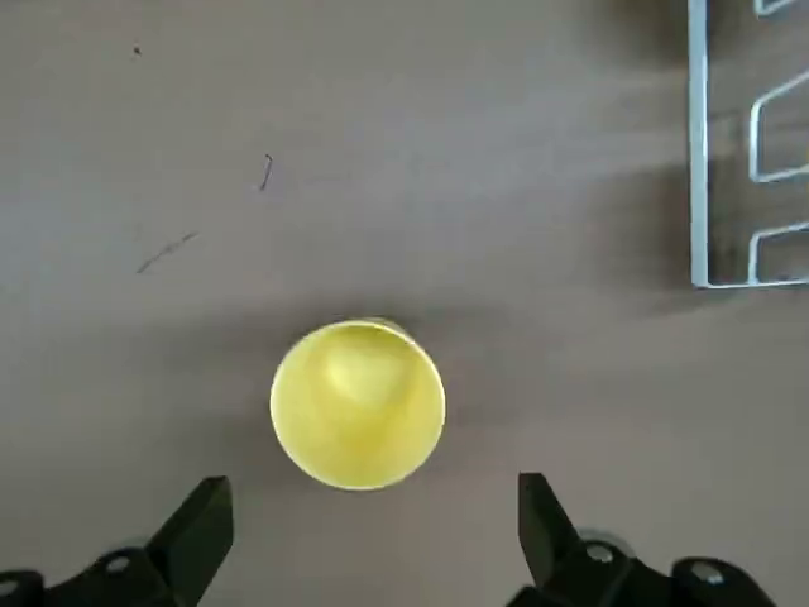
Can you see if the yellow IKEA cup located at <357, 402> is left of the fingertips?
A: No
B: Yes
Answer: B: Yes
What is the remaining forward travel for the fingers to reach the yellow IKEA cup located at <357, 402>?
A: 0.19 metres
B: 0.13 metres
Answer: B: 0.13 metres
